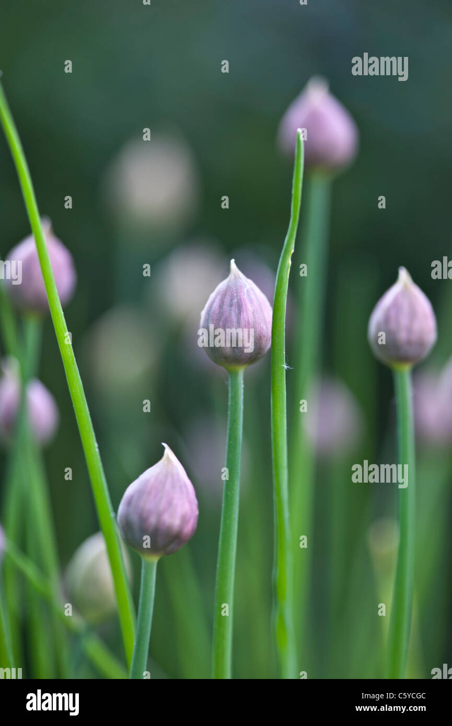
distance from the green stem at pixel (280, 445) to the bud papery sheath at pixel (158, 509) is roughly 24 millimetres
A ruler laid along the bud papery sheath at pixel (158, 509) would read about 19 millimetres.
